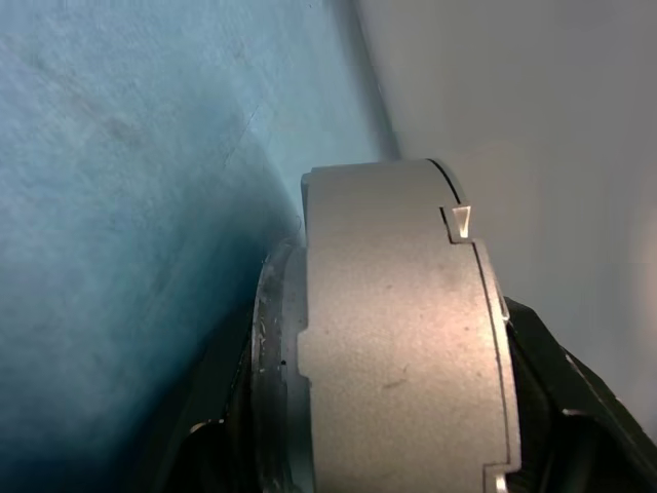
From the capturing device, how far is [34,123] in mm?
64

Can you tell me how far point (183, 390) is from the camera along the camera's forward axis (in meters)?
0.068

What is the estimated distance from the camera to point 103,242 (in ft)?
0.235

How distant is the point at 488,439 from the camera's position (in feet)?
0.198

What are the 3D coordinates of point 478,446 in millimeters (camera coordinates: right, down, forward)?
(23, 29, 60)

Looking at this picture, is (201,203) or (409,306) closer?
(409,306)

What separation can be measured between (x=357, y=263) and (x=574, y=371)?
0.040 metres

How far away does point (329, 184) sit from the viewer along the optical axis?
8.3 cm

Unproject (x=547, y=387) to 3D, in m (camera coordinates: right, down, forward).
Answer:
(0.033, 0.021, 0.061)

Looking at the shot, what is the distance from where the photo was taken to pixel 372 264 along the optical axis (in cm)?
6.9

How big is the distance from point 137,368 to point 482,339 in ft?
0.195

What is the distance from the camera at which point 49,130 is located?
66mm

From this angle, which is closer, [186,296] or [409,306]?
[409,306]

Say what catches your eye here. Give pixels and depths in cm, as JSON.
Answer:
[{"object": "motor housing", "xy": [272, 381], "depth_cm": 7.1}, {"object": "lid", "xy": [400, 340], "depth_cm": 6.3}]

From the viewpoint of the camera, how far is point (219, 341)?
0.077 meters
